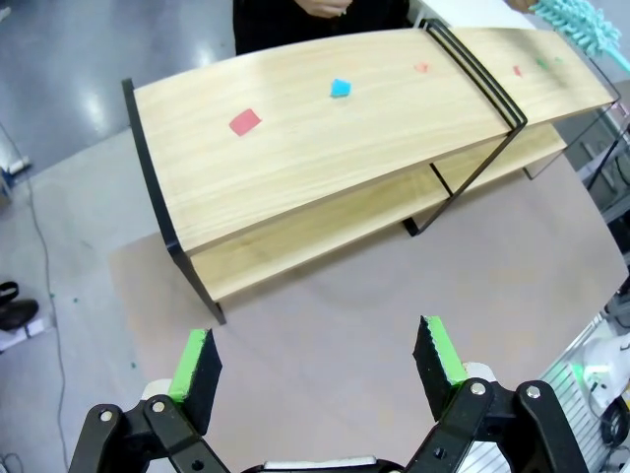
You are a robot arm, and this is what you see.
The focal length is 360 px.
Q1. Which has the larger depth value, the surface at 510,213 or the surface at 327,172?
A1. the surface at 510,213

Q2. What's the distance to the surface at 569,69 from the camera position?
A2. 48.9 cm

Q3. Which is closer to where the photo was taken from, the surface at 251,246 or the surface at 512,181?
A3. the surface at 251,246

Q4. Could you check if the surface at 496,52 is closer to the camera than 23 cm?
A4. no

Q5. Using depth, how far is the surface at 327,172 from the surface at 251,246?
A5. 19.3 cm

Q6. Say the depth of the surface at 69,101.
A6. 162.5 cm

